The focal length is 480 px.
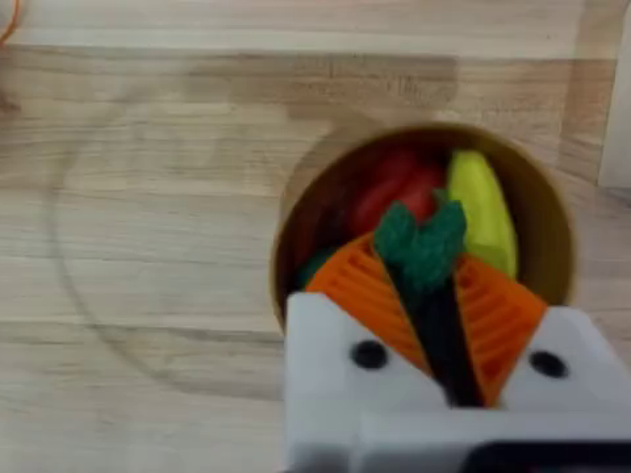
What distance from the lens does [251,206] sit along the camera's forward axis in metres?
0.313

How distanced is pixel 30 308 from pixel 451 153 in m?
0.289

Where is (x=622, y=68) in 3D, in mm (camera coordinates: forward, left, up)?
(299, -185, 101)

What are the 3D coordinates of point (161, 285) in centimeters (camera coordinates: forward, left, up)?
(31.8, 10.5, -3.3)

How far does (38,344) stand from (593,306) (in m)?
0.376

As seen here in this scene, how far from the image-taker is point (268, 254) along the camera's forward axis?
317 mm

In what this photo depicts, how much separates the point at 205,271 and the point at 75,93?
142 millimetres

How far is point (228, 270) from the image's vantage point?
31.8 centimetres

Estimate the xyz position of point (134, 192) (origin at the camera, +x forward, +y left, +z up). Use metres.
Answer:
(0.311, 0.120, 0.029)

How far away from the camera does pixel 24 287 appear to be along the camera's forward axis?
1.040 feet

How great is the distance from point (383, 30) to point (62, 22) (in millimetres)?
203

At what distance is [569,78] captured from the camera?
1.009ft

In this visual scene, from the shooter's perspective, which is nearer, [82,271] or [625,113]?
[625,113]

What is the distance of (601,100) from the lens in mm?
309

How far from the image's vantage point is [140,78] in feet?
0.994

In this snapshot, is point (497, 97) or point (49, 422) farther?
point (49, 422)

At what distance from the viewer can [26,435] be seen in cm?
32.9

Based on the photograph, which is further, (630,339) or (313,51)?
(630,339)

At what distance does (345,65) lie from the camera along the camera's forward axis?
30.5 cm

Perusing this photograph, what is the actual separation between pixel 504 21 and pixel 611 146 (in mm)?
101
